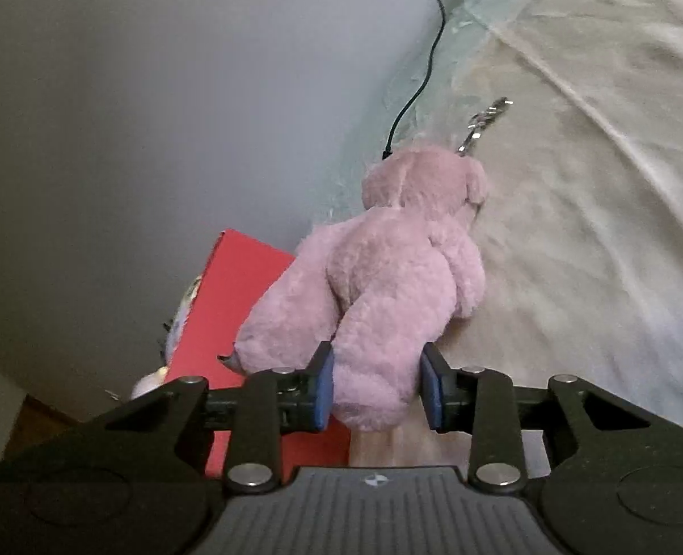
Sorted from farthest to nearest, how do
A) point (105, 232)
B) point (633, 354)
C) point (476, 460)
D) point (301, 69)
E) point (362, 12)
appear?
point (105, 232), point (301, 69), point (362, 12), point (633, 354), point (476, 460)

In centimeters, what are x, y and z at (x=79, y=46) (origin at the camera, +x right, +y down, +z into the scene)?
(-51.3, -42.3, 60.0)

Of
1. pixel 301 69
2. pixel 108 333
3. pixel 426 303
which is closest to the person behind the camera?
pixel 426 303

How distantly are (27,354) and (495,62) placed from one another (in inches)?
84.73

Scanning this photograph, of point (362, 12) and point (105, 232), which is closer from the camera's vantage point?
point (362, 12)

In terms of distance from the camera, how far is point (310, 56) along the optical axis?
2.020 feet

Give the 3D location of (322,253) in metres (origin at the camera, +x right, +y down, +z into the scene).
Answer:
(-0.008, -0.010, 0.173)

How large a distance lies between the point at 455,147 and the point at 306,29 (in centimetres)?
44.5

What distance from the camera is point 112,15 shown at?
559mm

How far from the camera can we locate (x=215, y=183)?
82.0cm

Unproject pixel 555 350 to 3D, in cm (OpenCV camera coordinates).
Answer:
(7.2, 2.6, 13.0)

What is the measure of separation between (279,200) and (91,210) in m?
0.498

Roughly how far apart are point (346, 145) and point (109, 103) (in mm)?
485

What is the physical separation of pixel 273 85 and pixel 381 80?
18.4cm

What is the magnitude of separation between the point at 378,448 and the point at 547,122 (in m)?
0.196

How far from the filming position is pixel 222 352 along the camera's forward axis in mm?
262

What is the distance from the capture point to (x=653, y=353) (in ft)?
0.296

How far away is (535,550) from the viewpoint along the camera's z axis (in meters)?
0.041

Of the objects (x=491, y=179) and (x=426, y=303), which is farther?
(x=491, y=179)

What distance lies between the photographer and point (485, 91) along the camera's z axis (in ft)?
0.869

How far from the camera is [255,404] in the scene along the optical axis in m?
0.082

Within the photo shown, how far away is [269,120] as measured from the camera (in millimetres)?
708

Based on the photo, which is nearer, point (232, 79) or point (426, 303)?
point (426, 303)
